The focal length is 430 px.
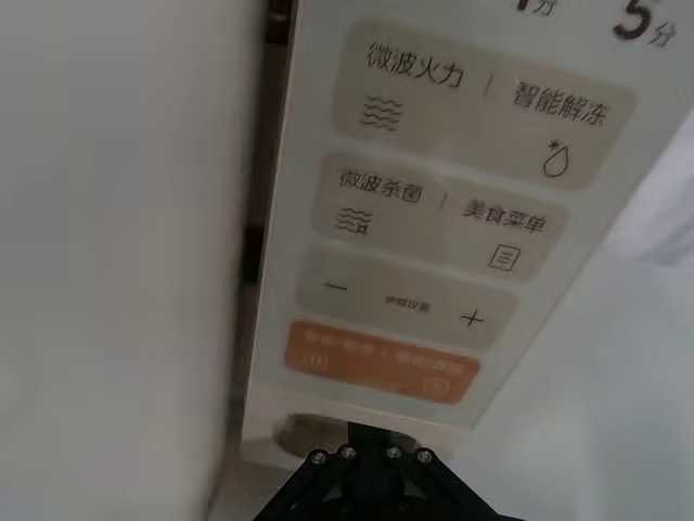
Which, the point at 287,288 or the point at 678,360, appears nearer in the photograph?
the point at 287,288

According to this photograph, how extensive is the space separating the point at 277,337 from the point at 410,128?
7.3 cm

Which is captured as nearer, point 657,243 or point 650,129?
point 650,129

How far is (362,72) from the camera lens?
84 mm

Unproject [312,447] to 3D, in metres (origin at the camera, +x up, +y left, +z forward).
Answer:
(-0.070, 0.013, 0.163)

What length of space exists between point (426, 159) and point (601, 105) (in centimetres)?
3.5

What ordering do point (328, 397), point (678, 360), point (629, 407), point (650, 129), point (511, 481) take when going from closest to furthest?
point (650, 129), point (328, 397), point (511, 481), point (629, 407), point (678, 360)

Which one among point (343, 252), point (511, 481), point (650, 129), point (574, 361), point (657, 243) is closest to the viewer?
point (650, 129)

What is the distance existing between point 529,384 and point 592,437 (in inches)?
1.68

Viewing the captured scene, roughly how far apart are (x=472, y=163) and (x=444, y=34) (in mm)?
27

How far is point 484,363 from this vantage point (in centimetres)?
12.7

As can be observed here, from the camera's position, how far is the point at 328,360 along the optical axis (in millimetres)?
133

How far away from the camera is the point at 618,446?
0.792 feet

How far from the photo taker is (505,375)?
0.426 ft

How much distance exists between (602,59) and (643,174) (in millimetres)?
28

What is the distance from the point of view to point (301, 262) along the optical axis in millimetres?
112

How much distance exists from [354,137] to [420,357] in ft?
0.228

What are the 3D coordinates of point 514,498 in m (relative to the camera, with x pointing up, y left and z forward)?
(-0.112, -0.080, 0.202)

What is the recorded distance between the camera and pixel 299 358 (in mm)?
133

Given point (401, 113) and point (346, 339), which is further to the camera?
point (346, 339)

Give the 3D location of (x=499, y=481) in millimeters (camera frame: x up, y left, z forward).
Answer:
(-107, -75, 208)

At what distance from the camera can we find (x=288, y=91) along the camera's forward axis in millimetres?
88

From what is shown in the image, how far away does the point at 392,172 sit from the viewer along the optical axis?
9.5 centimetres
